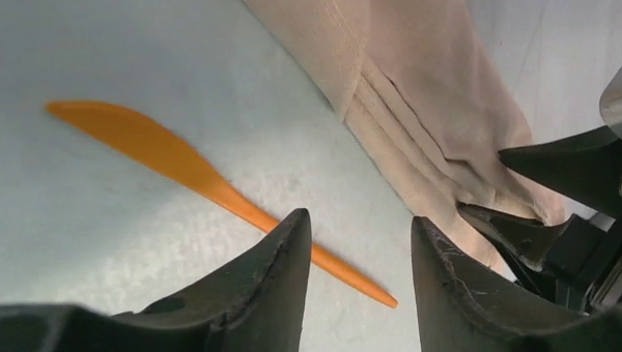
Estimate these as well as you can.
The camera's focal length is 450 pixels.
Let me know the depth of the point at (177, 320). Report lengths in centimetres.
~6.6 centimetres.
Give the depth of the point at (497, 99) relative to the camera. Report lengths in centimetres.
~25.0 centimetres.
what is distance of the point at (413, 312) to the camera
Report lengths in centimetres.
~26.9 centimetres.
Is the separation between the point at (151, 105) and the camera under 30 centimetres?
Yes.
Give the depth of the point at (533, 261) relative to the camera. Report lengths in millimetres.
~165 millimetres.
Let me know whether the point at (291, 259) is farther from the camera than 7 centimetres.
Yes.
